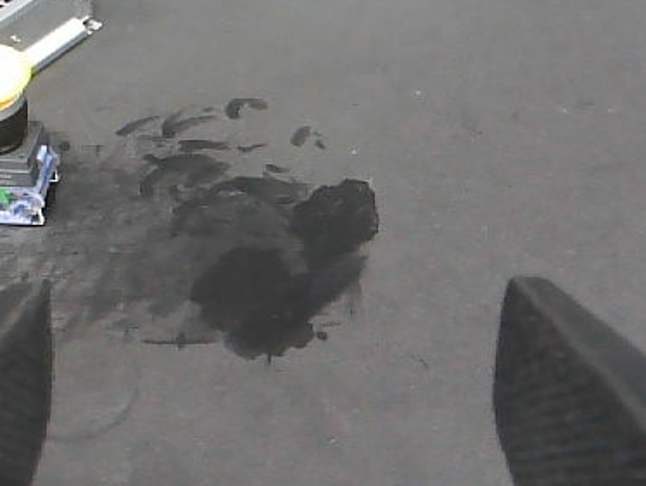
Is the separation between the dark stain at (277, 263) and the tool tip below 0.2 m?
no
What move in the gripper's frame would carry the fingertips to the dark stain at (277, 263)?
right 0.003 m; down 0.114 m; forward 0.219 m
